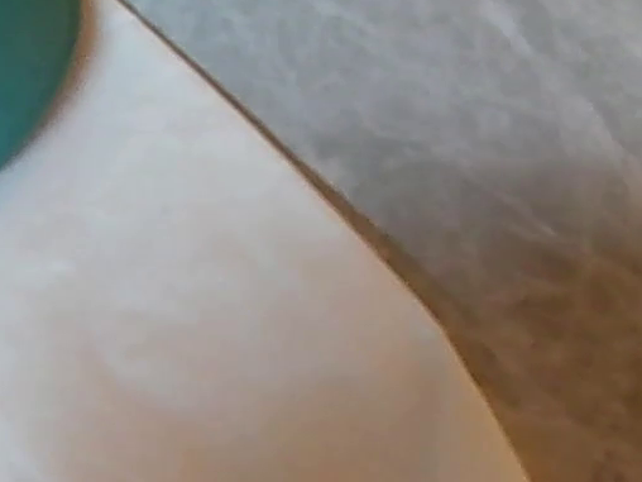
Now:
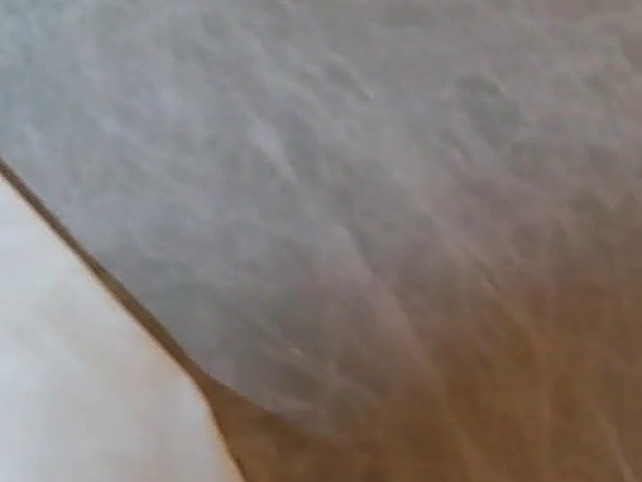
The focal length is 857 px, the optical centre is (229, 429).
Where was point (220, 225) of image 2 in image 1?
[456, 101]
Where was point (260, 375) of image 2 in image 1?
[511, 257]
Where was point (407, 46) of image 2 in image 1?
out of view
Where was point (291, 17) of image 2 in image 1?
out of view
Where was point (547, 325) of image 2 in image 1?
out of view
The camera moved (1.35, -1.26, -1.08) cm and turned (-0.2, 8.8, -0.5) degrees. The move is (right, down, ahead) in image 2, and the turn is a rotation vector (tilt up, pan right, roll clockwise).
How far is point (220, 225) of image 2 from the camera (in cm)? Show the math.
Match in image 1: (456, 101)
Lens distortion: too large to triangulate
Depth ≈ 10.4 cm
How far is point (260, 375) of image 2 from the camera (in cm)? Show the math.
Match in image 1: (511, 257)
Lens distortion: too large to triangulate
Depth ≈ 10.4 cm
